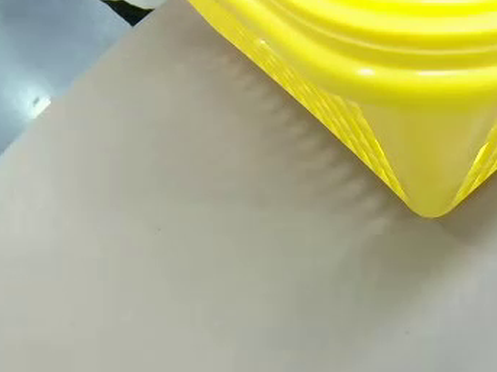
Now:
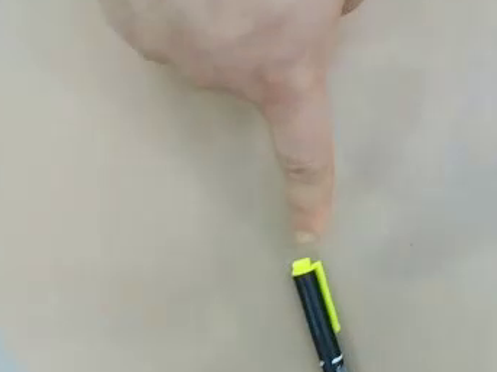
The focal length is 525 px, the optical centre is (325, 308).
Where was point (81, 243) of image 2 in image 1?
out of view
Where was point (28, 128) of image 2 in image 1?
out of view
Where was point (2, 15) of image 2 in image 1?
out of view
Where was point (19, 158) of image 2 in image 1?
out of view
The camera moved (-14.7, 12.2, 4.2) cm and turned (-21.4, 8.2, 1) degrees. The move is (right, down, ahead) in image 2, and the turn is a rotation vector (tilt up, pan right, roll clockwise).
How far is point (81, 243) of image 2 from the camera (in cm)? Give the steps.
Match in image 1: out of view, so can't triangulate
Depth: about 23.9 cm
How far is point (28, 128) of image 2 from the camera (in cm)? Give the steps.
Match in image 1: out of view, so can't triangulate
Depth: about 22.6 cm
